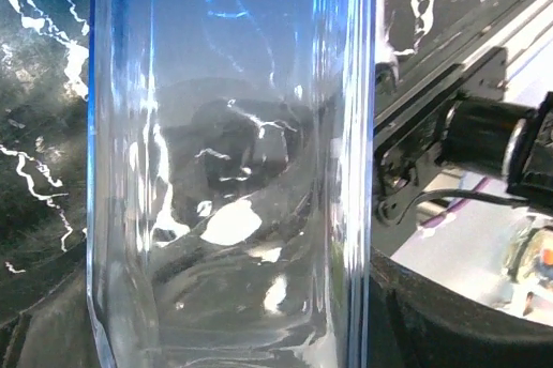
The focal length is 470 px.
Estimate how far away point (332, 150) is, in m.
0.095
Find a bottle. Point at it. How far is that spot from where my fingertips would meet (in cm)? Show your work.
Where the fingertips would meet: pixel (228, 233), depth ≈ 14.9 cm
Bottle: pixel (233, 95), depth ≈ 9.4 cm
Ahead = object depth - fingertip depth = 9.4 - 14.9 = -5.5 cm
Right of the fingertips ≈ 0.2 cm
Down from the fingertips ≈ -3.4 cm
Total distance = √(ahead² + right² + down²) = √((-5.5)² + 0.2² + (-3.4)²) = 6.5 cm
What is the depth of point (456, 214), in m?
0.484
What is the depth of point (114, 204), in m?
0.094
